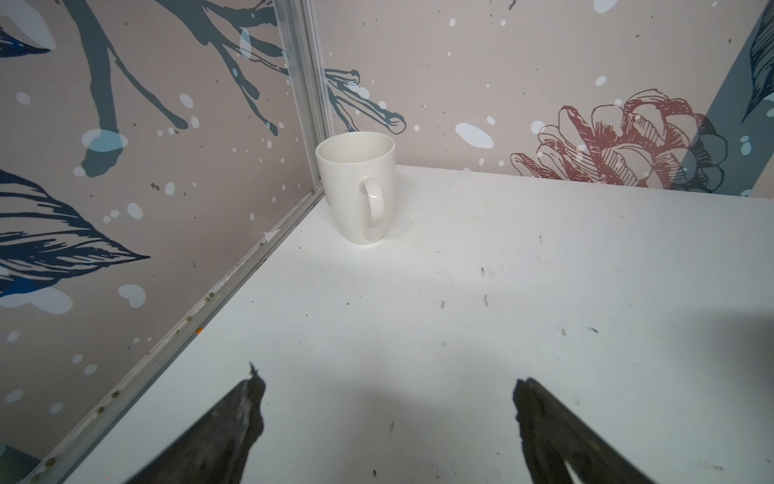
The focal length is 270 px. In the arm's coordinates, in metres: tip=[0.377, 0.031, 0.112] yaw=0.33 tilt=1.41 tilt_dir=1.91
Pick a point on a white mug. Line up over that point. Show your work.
White mug: at (356, 188)
Spot straight below the gripper: below the image
Offset right in the image ~ -0.029 m
Offset up in the image ~ 0.189 m
Image right, in the arm's axes = (cos(yaw), sin(yaw)) = (cos(0.33), sin(0.33)) = (0.946, 0.324)
Image up, in the arm's axes = (-sin(yaw), cos(yaw)) = (-0.324, 0.946)
Move = offset right * image right + offset up * image up = -0.029 * (0.946, 0.324) + 0.189 * (-0.324, 0.946) = (-0.089, 0.169) m
Goal = tip + move = (0.377, 0.031) + (-0.089, 0.169) = (0.288, 0.200) m
Distance to move = sqrt((-0.089)**2 + 0.169**2) = 0.191 m
Lined up before the move (within 0.02 m)? 0.191 >= 0.02, so no
